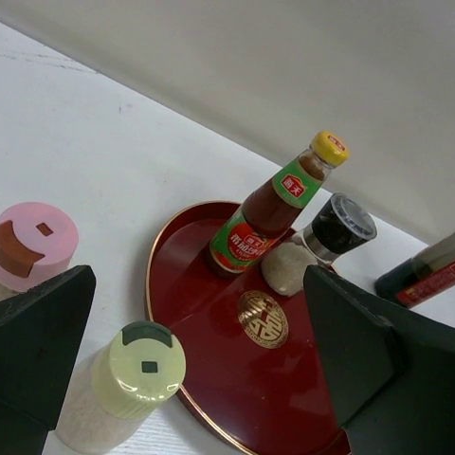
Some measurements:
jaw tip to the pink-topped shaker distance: 4.6 inches
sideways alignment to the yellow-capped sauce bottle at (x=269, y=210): right by 2.4 inches
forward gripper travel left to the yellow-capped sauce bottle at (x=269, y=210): 6.1 inches
